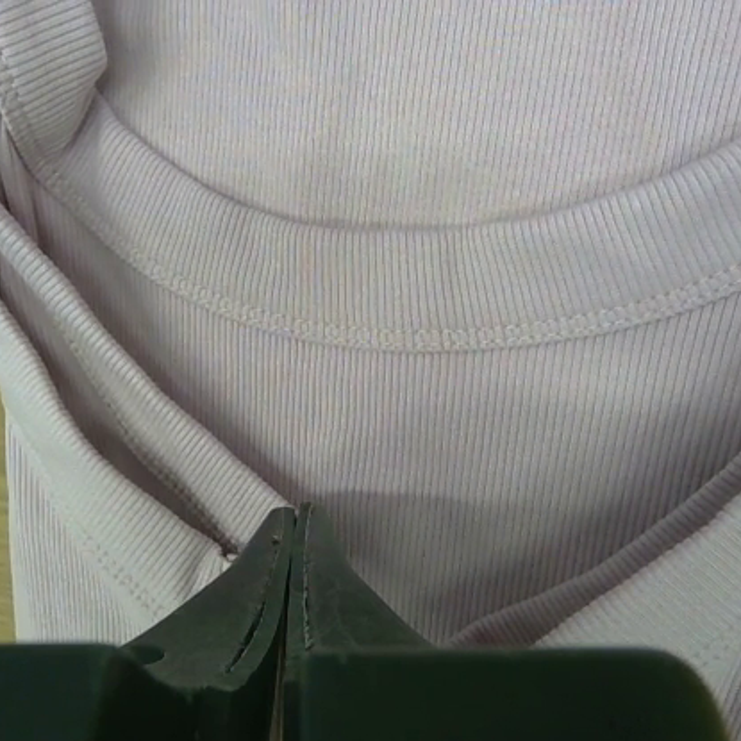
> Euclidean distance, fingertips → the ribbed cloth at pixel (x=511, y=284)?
approx. 6.5 cm
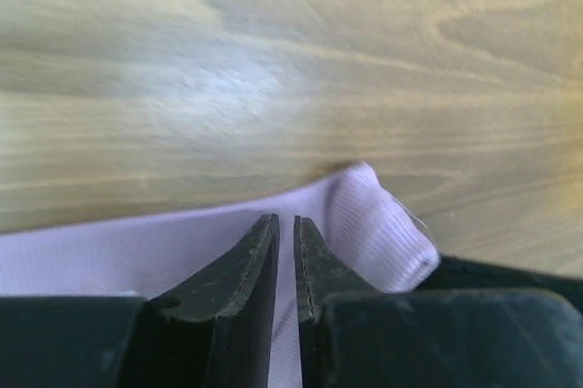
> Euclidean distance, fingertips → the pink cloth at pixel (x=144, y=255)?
approx. 4.9 cm
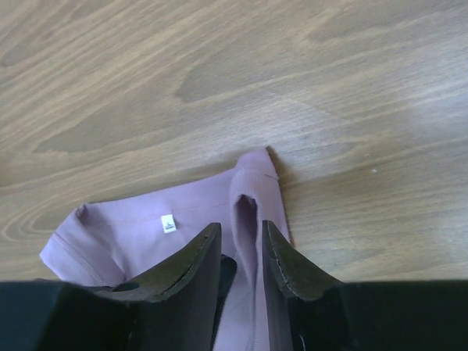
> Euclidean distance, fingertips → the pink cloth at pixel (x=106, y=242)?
approx. 19.9 cm
